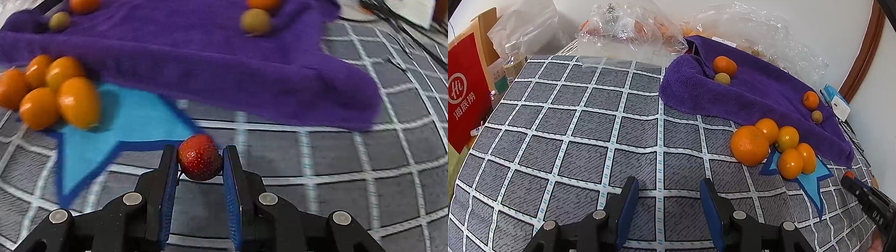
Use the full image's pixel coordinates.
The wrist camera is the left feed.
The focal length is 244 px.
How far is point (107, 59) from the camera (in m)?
0.177
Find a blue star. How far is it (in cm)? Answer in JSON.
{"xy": [120, 134], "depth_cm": 15.9}
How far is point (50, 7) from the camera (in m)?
0.279
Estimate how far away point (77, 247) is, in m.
0.061
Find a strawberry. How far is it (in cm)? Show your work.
Position in the image: (198, 157)
Opposite edges: (191, 136), (206, 181)
Size in the image = √((206 − 191)² + (181 − 136)²) = 47 px
True size ≈ 2.2 cm
Depth = focal length × true size / size in the image = 244 × 2.2 / 47 = 11.4 cm
